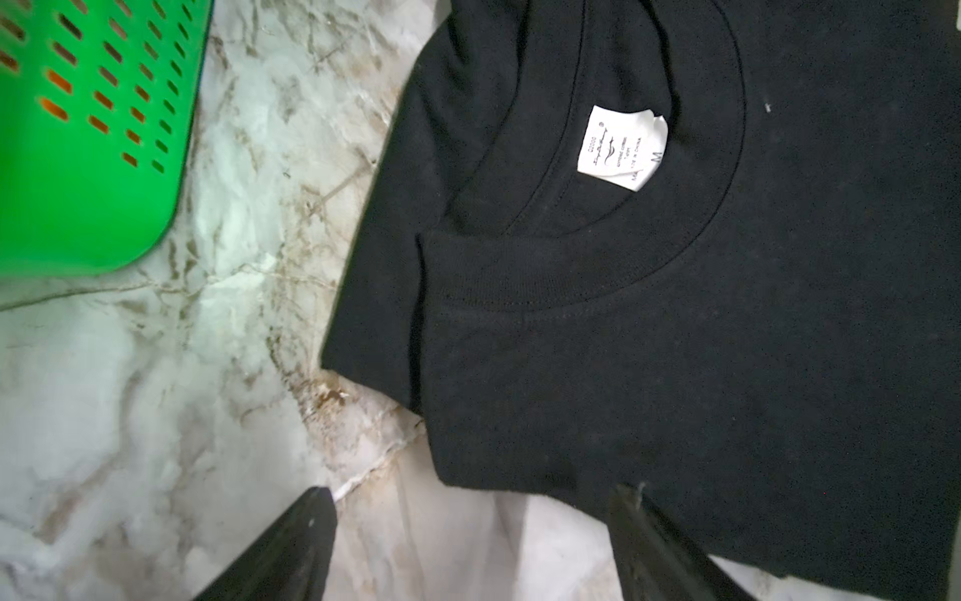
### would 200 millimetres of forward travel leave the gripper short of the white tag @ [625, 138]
no

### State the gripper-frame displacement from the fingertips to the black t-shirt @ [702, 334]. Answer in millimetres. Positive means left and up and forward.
[-88, 21, 50]

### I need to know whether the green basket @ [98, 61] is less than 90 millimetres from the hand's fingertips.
no

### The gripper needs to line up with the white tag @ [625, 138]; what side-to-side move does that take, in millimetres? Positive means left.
-64

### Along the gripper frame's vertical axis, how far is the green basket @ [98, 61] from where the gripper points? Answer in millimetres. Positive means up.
106

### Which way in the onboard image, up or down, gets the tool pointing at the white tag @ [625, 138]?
up

